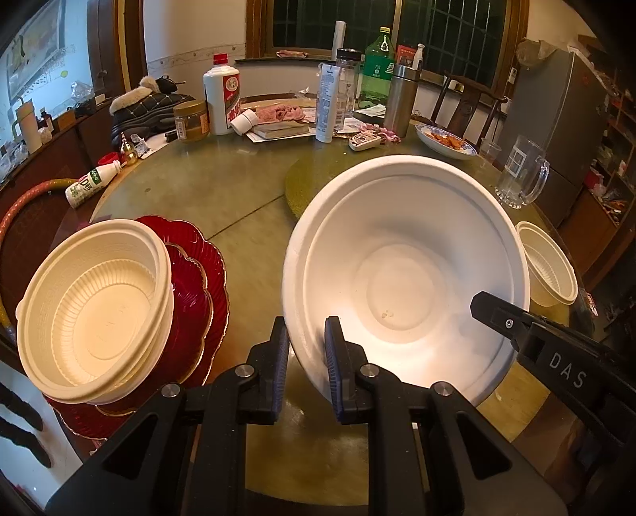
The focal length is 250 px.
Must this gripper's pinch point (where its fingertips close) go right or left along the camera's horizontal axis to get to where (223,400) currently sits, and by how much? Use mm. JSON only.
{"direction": "left", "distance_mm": 25}

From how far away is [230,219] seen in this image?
31.8 centimetres

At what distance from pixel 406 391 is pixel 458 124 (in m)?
1.560

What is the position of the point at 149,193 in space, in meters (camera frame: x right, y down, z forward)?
(-0.265, -0.113, 0.344)

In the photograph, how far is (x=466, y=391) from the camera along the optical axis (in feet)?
0.357

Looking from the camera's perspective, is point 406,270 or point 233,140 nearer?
point 406,270

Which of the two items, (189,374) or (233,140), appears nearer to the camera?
(189,374)

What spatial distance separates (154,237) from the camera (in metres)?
0.145

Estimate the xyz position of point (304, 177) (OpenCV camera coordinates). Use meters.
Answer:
(-0.002, -0.126, 0.360)

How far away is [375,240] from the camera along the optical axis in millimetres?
159

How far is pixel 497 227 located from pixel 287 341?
14.2 cm

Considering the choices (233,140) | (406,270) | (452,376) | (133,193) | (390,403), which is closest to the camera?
(390,403)

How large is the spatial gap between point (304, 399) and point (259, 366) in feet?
0.425

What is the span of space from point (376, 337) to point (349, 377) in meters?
0.083

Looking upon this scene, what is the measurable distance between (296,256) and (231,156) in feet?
1.269

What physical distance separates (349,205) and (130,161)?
0.559 meters

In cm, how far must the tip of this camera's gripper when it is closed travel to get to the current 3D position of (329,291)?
2.4

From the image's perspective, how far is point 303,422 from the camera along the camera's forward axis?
172mm

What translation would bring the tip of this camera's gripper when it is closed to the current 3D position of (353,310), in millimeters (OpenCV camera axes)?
(31, -3, 22)

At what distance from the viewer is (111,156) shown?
38.9cm

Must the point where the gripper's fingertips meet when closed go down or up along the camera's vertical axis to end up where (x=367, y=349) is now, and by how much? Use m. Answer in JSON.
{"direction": "down", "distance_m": 0.022}

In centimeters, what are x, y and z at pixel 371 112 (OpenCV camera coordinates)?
(19.0, -42.9, 59.7)

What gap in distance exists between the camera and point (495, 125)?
47.35 inches

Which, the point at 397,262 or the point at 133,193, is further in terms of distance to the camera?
the point at 133,193

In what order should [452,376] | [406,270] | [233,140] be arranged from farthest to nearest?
[233,140] > [406,270] > [452,376]

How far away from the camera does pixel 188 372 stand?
0.132 m

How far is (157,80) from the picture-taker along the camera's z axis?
43.1cm
